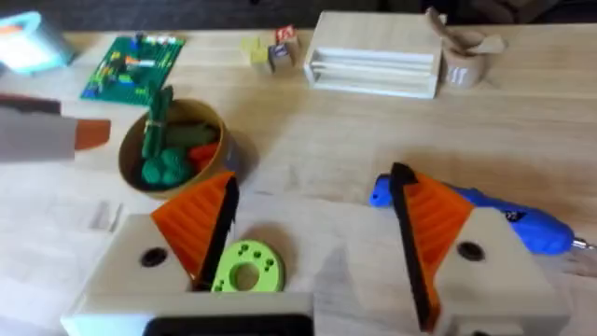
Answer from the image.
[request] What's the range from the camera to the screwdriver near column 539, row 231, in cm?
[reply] 35.2
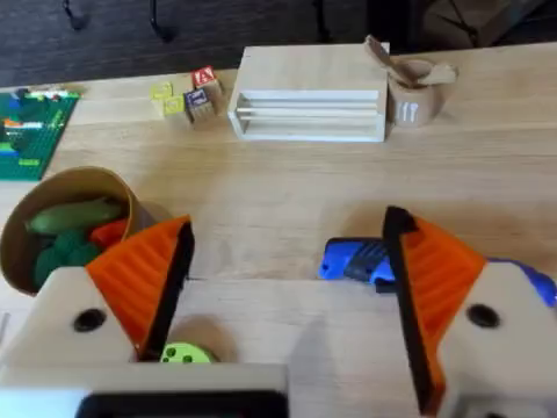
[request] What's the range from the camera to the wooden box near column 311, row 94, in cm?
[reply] 50.5
